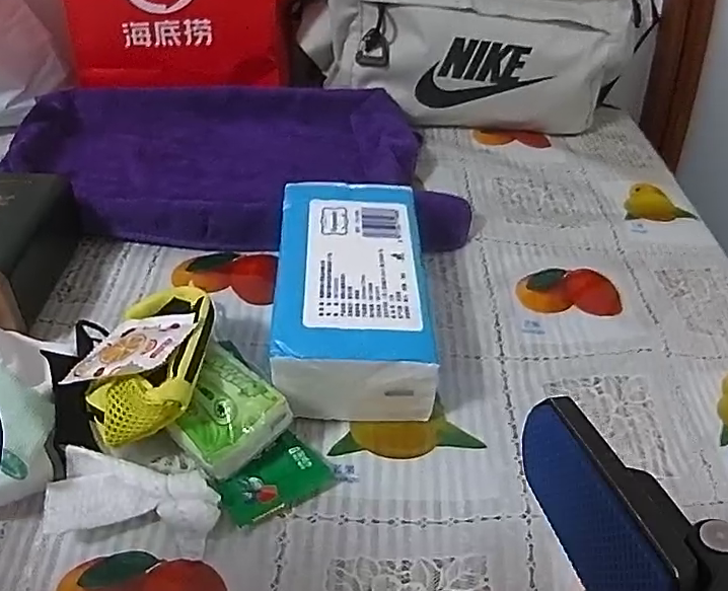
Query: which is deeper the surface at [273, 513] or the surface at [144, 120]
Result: The surface at [144, 120] is the farther one.
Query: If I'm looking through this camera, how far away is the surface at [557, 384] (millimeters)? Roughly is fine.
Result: It's 377 millimeters away.
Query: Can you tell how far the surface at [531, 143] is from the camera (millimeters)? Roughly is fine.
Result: The depth is 612 millimeters.
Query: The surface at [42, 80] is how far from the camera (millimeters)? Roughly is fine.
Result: I'd estimate 574 millimeters.
